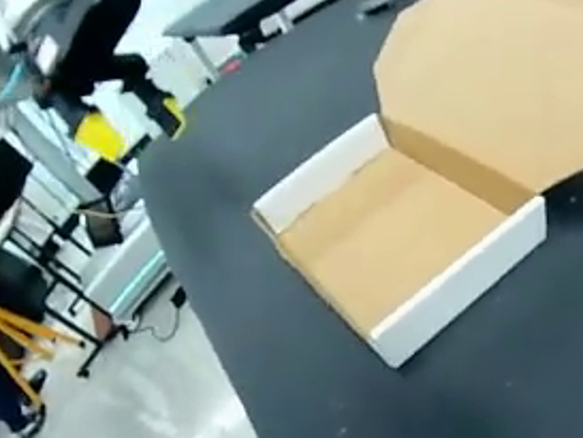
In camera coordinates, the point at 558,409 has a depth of 196 mm.
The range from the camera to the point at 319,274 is 363 mm.
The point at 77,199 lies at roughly 1951 mm from the camera.
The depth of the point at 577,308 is 228 mm.
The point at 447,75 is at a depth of 339 mm.
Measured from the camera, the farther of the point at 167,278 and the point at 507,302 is the point at 167,278.
